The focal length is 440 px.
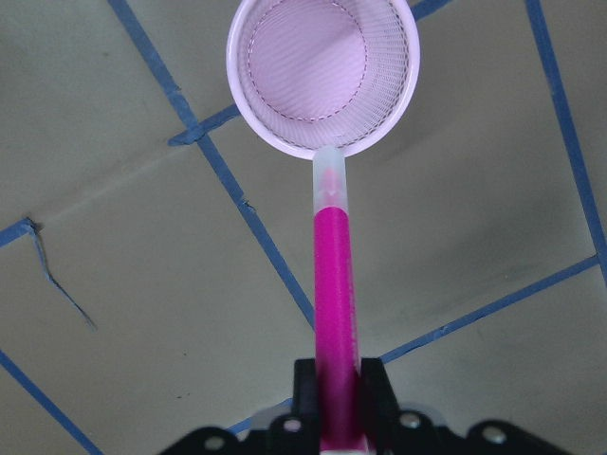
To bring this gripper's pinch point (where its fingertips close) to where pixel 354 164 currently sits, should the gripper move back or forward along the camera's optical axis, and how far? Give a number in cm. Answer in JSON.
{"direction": "forward", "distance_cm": 16.2}

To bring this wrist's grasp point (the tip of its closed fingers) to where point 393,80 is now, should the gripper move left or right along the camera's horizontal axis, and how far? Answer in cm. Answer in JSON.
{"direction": "right", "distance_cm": 3.3}

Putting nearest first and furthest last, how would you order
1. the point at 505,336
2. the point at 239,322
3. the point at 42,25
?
1. the point at 42,25
2. the point at 239,322
3. the point at 505,336

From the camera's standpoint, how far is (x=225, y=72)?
291mm

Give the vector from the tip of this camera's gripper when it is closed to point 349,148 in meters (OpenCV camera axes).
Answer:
(0.010, -0.099, 0.063)

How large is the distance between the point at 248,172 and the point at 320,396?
7.96 inches

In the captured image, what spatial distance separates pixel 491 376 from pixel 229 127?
322 millimetres

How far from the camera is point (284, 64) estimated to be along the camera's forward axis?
286 millimetres

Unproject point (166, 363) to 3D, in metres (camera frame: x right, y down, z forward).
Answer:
(-0.121, 0.118, 0.371)

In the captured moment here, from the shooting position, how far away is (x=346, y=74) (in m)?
0.29

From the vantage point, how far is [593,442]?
17.67 inches

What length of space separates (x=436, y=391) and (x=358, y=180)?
219 mm

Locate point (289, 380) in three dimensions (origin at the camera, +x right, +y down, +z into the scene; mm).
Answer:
(-17, 138, 388)

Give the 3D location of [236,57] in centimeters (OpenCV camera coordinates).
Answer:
(-3.3, -7.6, 19.9)

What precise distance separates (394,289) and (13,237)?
29.4cm

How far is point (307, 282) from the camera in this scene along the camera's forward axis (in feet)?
1.16

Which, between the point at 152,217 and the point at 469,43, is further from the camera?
the point at 152,217

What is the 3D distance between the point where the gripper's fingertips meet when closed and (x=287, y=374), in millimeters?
239

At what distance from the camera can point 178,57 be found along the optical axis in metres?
0.29

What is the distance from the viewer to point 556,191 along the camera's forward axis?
1.124 ft

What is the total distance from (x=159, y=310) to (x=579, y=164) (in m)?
0.35

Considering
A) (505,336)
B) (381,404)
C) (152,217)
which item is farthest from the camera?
(505,336)

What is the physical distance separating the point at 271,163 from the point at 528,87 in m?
0.19

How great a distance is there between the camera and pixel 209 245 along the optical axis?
0.34 metres

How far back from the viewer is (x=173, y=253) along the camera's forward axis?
0.34 m

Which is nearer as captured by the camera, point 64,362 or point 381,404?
point 381,404

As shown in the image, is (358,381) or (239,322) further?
(239,322)
